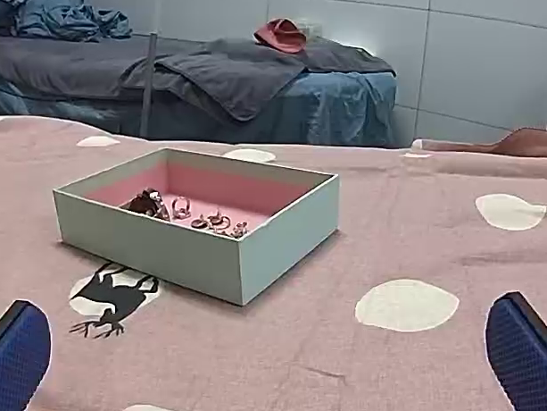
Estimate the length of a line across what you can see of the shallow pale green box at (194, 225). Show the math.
Real size ≈ 22.5 cm
Edges: (54, 204), (318, 244)
Size in pixels = √((318 - 54)² + (244 - 204)²) = 267 px
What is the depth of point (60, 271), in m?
0.400
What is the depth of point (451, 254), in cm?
40.8
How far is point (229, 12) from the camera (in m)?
2.006
